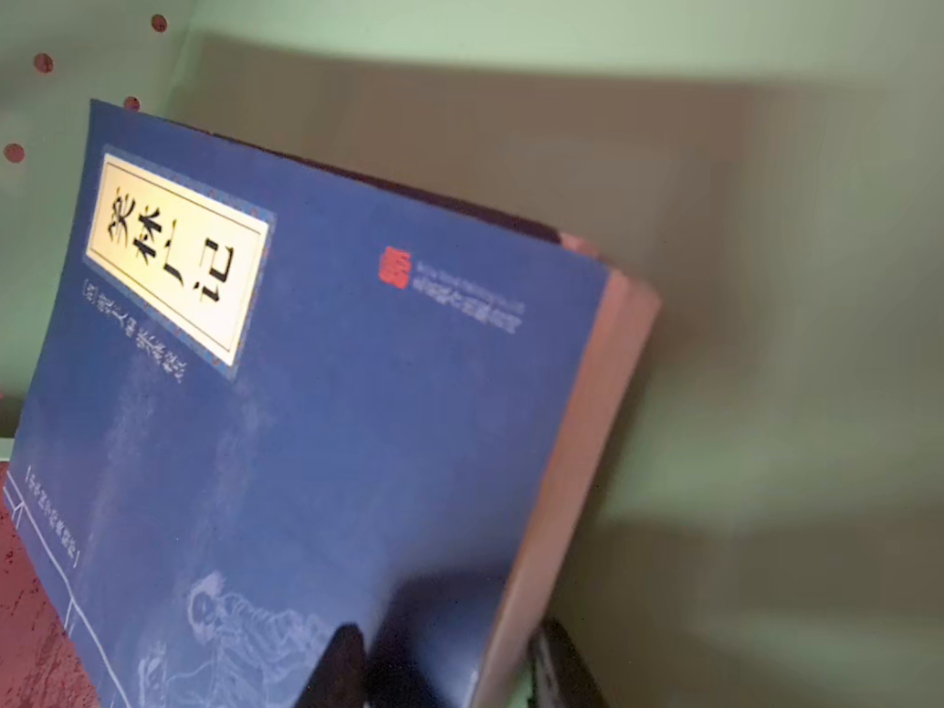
Seen from the camera, does reaching the label at (183, 246) from its left put the hand between the blue book at (340, 360) and the label at (183, 246)? -> No.
If the items were numbered upward starting from the bottom of the picture, which of the blue book at (340, 360) or the label at (183, 246) gets the smaller number? -> The blue book.
Would telling the robot to swing its gripper leftward in the camera frame send it away from it or toward it, with respect to the label at (183, 246)? -> Toward it.
